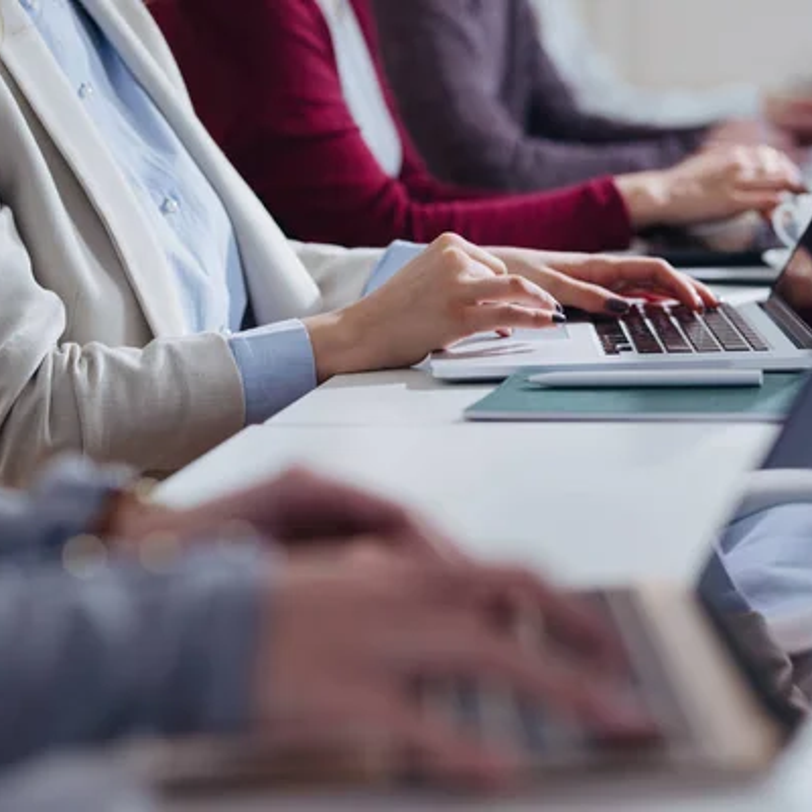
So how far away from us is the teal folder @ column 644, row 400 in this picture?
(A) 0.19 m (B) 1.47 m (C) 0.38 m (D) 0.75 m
B

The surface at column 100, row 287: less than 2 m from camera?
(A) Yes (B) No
A

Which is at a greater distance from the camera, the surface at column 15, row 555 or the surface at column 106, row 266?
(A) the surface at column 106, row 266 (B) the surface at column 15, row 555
A

